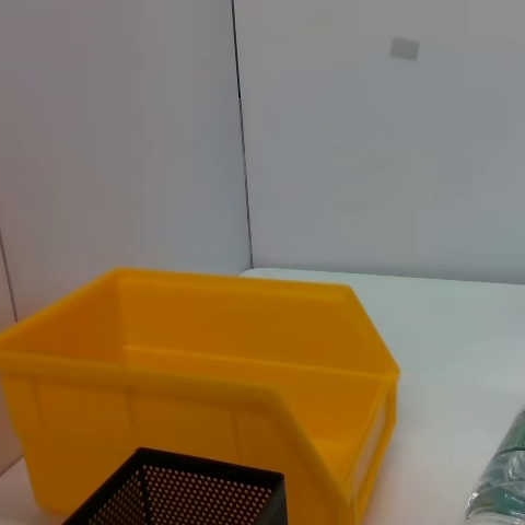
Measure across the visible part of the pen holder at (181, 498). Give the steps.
Actual size ≈ 7.6 cm
Edge pixels: (101, 486), (284, 486)
Size in the image = 284 − 101 = 183 px
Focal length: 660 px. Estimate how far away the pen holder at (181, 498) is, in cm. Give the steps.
Distance = focal length × actual size ÷ size in the image = 660 × 7.6 ÷ 183 = 27.4 cm
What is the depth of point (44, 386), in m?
0.374
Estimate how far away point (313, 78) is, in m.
0.770
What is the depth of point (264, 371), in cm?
47.7
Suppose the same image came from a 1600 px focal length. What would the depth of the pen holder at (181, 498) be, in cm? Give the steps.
Distance = focal length × actual size ÷ size in the image = 1600 × 7.6 ÷ 183 = 66.4 cm
